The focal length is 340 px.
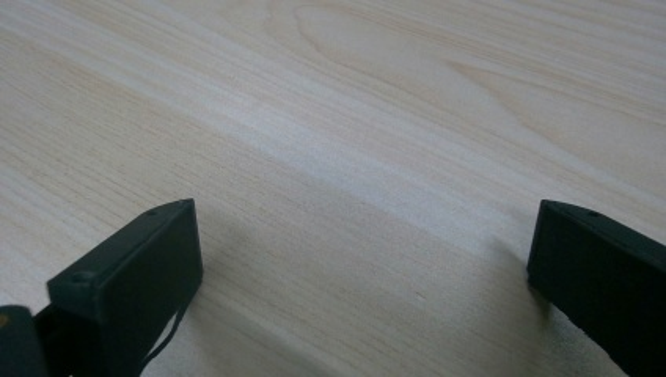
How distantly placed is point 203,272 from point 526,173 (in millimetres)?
112

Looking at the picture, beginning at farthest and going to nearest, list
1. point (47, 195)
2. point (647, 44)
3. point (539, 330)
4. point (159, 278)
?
point (647, 44) > point (47, 195) > point (539, 330) > point (159, 278)

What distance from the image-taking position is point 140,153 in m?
0.125

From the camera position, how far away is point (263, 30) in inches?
6.05

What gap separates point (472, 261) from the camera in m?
0.106

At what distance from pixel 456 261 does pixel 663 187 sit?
7.8 centimetres

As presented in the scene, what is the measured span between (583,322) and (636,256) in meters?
0.020

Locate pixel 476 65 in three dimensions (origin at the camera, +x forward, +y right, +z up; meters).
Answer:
(0.141, 0.060, 0.051)

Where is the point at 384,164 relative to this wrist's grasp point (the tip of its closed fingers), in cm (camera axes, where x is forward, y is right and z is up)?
(0.8, 0.9, 1.5)

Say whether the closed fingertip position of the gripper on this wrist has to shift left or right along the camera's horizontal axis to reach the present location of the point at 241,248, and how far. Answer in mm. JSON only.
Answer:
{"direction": "left", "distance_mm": 38}

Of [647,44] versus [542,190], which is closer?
[542,190]

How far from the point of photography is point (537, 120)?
0.129 metres

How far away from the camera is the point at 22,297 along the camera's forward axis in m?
0.104

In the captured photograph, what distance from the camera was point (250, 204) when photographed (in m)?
0.115

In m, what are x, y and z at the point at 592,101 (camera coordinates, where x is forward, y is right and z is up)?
(0.132, 0.101, 0.034)

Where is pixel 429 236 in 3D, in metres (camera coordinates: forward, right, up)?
(0.110, 0.031, -0.016)

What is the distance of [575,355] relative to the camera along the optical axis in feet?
0.309

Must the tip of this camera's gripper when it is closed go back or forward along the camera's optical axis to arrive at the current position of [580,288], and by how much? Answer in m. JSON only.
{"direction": "back", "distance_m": 0.040}

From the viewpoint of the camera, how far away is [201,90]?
5.46 inches

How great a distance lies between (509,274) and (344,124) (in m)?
0.075

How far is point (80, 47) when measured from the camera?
152 mm

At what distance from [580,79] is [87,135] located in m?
0.195

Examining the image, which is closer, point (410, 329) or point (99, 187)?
point (410, 329)

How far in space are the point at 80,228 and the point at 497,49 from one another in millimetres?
174

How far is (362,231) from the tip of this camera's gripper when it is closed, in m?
0.008

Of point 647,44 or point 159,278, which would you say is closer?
point 159,278

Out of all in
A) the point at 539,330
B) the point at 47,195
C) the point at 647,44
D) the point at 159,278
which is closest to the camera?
the point at 159,278
